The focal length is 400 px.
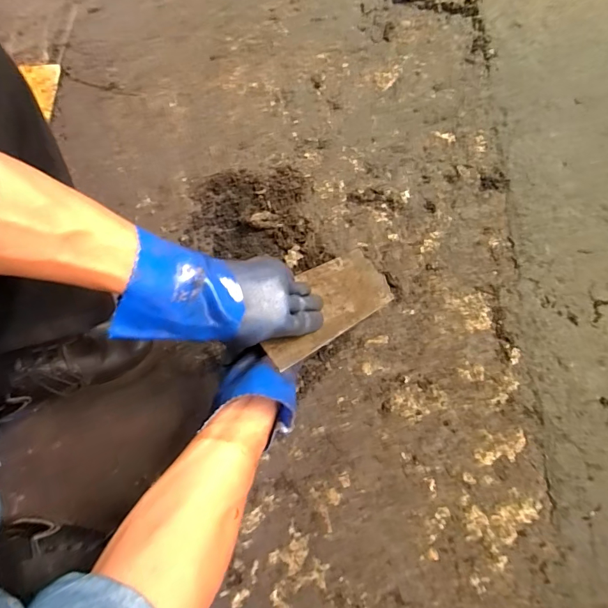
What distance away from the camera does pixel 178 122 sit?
73.5 centimetres

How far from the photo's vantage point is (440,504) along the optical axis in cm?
55.0

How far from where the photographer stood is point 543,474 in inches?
21.81

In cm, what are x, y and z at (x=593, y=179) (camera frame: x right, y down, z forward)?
(49.1, -21.2, 67.7)

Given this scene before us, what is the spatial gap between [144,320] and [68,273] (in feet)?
0.257

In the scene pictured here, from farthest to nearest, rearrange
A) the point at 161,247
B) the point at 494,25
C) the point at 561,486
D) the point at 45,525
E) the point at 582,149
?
the point at 494,25 > the point at 582,149 > the point at 561,486 > the point at 45,525 > the point at 161,247

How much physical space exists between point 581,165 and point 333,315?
528 millimetres

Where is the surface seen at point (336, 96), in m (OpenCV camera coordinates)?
(0.060, -0.387, 0.745)

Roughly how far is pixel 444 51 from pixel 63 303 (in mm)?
796

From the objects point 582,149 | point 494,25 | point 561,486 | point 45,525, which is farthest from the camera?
point 494,25

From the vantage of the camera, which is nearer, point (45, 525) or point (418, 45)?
point (45, 525)

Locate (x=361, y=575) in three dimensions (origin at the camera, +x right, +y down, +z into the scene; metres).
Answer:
(0.077, 0.361, 0.530)

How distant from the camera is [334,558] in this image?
53.6cm

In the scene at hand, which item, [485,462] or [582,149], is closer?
[485,462]

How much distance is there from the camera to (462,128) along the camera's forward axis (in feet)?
2.353

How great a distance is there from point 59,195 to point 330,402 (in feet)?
1.404

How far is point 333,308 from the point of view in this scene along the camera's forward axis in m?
0.543

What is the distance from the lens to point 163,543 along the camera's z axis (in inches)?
11.43

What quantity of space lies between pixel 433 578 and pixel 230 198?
2.072 feet

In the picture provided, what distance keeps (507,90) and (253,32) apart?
49.9 centimetres

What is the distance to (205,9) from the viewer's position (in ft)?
2.677

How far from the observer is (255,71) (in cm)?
76.4

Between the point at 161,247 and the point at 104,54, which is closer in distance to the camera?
the point at 161,247
